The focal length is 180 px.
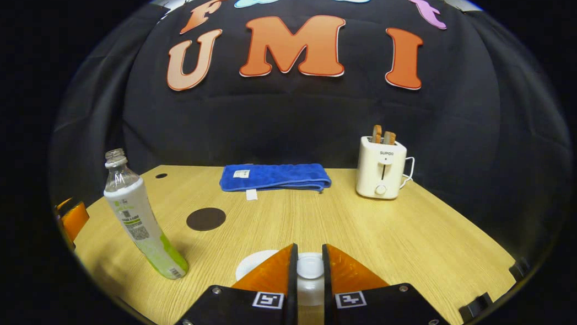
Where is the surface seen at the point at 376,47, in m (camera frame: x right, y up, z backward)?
(0.317, 0.505, -0.470)

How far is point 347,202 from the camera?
42.9 cm

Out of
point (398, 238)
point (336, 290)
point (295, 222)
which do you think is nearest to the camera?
point (336, 290)

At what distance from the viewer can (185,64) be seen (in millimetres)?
514

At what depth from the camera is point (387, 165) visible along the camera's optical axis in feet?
1.306

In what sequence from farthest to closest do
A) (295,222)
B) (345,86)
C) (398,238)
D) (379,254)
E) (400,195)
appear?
1. (345,86)
2. (400,195)
3. (295,222)
4. (398,238)
5. (379,254)

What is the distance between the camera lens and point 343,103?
1.902ft

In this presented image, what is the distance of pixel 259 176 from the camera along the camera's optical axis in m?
0.546

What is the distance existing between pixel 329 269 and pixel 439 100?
858mm

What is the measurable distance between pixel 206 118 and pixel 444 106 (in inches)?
39.90

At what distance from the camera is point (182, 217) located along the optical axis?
33.3 centimetres

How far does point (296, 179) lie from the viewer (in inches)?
20.71

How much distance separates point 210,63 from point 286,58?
0.957 ft

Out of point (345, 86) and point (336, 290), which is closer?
point (336, 290)

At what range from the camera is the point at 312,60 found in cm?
51.8

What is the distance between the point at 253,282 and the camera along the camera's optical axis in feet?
0.276

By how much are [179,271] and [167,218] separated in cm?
20.3

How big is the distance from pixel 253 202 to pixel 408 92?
0.719 metres

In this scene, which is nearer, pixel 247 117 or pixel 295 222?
pixel 295 222

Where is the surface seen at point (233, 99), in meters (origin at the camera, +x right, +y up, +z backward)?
(-0.203, 0.261, -0.585)

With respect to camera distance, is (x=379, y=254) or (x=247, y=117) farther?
(x=247, y=117)

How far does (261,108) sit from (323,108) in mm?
220

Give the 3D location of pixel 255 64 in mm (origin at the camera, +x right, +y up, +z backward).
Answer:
(-127, 393, -531)
